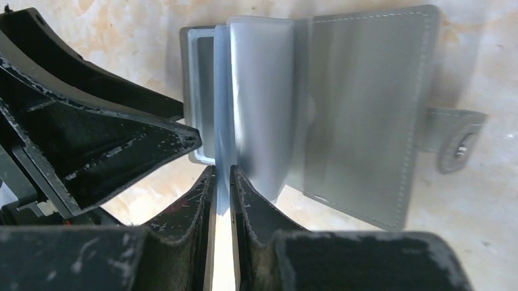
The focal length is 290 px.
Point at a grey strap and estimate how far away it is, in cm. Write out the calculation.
Location: (453, 125)
Edges: (443, 173), (457, 109)
Apparent size = √((457 - 443)² + (173 - 109)²) = 66 px
Physical size ≈ 3.2 cm
Depth = focal length × physical size / apparent size = 290 × 3.2 / 66 = 14.1 cm
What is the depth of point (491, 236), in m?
0.139
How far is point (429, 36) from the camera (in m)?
0.130
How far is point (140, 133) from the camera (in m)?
0.163
